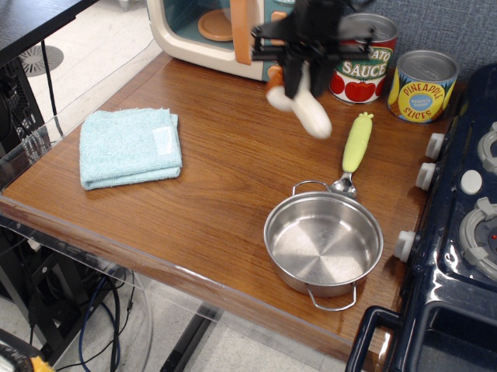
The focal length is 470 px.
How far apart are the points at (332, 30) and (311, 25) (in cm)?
1.8
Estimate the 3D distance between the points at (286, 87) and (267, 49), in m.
0.039
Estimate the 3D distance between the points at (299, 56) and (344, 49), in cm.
4.0
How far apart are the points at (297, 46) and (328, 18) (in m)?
0.038
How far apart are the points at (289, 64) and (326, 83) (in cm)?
4.2
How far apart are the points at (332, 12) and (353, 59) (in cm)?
6.1
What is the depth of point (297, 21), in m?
0.374
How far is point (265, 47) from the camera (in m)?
0.388
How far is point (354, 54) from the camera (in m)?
0.394
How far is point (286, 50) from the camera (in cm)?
38.2
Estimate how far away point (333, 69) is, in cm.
39.3
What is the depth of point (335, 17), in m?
0.352
